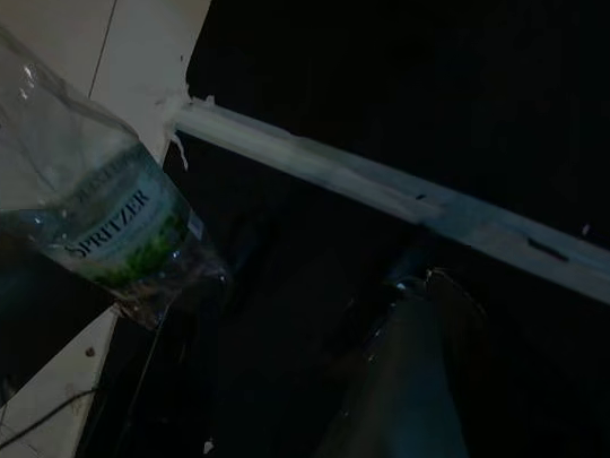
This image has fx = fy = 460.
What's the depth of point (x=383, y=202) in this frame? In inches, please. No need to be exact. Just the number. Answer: 24
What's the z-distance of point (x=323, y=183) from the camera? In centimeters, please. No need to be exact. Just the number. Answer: 64
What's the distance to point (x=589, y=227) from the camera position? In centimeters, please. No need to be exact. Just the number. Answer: 53
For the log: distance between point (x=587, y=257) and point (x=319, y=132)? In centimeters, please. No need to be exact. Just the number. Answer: 36
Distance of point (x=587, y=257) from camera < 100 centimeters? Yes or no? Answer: Yes
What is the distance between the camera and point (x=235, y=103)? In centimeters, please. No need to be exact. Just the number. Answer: 66
